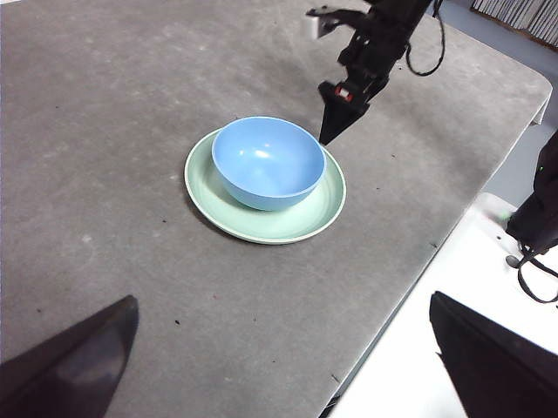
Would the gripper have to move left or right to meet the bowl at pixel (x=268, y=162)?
left

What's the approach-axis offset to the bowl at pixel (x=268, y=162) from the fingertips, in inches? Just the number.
16.2

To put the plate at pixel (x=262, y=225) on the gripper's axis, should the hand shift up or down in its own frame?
down

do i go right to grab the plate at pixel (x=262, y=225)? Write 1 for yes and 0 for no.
0

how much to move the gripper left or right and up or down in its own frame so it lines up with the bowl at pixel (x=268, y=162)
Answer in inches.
left by 1.0 and down by 2.1

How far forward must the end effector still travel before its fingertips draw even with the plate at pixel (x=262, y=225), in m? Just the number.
0.323

